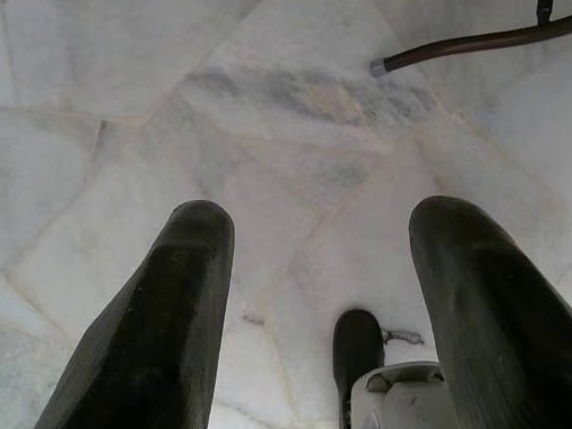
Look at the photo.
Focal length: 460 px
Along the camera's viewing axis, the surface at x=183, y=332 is 6.2 centimeters out.
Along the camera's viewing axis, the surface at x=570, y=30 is 53.7 centimeters out.
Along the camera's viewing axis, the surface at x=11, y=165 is 72.2 centimeters out.
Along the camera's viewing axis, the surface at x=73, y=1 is 75.7 centimeters out.
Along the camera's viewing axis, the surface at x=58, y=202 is 70.8 centimeters out.
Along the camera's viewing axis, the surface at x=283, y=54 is 71.1 centimeters out.
